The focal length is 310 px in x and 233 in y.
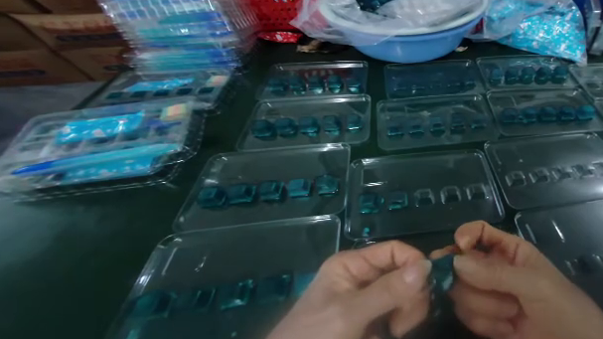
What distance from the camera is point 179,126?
0.445 meters

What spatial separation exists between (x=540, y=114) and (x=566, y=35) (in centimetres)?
24.9

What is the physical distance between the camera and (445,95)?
415 mm

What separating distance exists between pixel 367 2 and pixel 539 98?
0.347 meters

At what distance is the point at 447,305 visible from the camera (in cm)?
22.1

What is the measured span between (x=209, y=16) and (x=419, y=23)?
31.7cm

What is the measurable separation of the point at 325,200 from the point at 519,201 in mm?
200

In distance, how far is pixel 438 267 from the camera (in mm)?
219

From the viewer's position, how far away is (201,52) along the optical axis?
0.540m

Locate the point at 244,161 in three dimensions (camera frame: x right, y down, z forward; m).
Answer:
(-0.061, -0.016, 0.445)

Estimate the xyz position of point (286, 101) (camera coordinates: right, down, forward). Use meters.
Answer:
(-0.027, -0.127, 0.492)

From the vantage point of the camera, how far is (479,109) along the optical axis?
38.1 centimetres

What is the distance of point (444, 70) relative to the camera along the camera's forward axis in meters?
0.451

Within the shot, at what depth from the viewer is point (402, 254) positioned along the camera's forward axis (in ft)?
0.782

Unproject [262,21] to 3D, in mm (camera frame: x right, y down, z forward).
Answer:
(-83, -333, 558)

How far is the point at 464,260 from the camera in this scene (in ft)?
0.688
